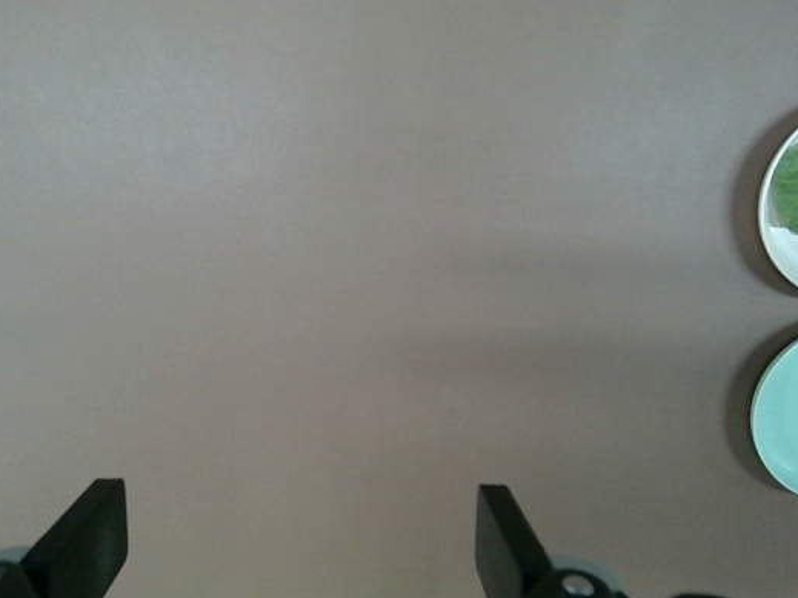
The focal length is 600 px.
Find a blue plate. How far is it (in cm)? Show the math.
Position in the image: (791, 392)
Opposite edges: (789, 346), (789, 489)
Span in pixels = 489 − 346 = 143 px
Real span ≈ 15.1 cm
Depth = focal length × real span ÷ span in pixels = 600 × 15.1 ÷ 143 = 63.4 cm
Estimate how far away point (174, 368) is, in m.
0.629
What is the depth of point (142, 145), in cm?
59.0
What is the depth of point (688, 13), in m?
0.558
